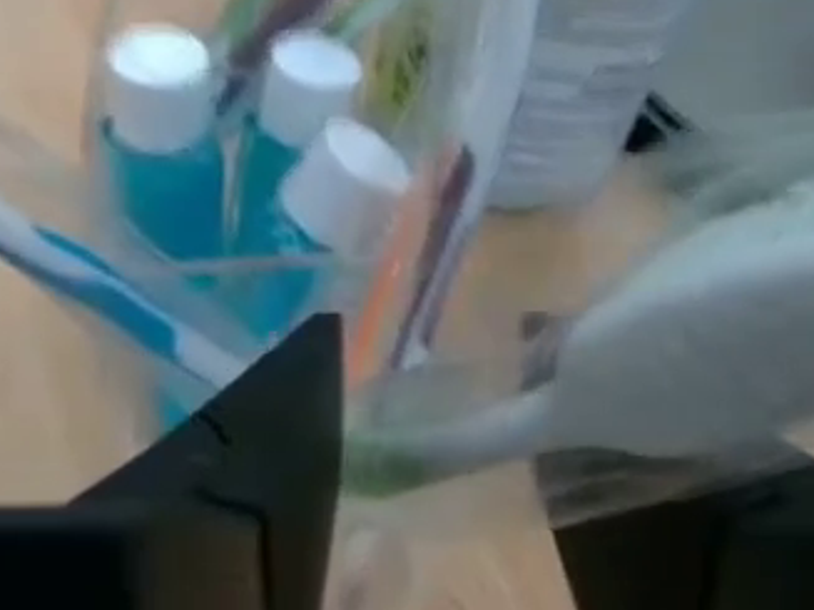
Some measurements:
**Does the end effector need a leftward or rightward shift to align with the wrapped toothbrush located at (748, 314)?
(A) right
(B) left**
A

